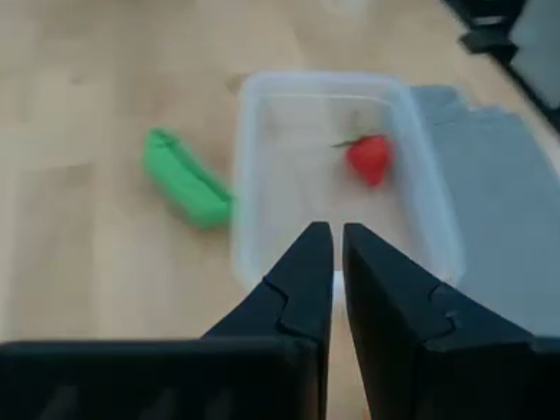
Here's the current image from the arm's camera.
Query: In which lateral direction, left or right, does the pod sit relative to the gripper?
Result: Left.
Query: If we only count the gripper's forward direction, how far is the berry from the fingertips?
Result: 21.1 centimeters.
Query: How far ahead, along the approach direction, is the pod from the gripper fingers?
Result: 17.8 centimeters.
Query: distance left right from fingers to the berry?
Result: Right: 3.9 centimeters.
